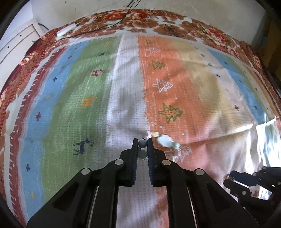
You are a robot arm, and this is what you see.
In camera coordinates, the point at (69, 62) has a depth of 24 cm.
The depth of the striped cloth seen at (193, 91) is 20 cm.
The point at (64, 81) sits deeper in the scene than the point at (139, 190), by 8 cm.
